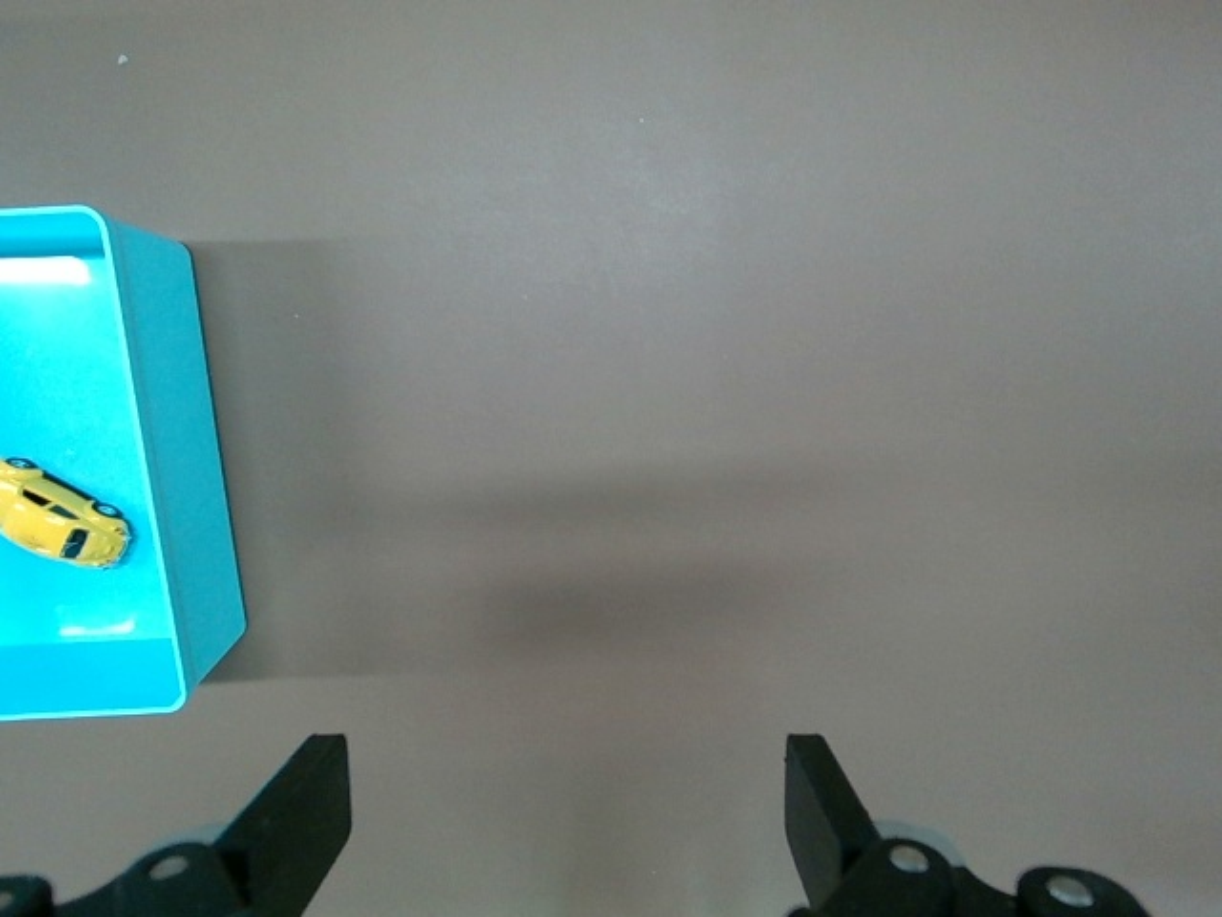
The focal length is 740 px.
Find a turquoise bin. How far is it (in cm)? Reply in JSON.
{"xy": [104, 367], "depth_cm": 54.3}
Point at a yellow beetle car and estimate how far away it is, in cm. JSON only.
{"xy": [48, 516], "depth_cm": 52.0}
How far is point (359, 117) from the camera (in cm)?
50.5
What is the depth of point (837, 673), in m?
0.587
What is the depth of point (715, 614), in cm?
57.8
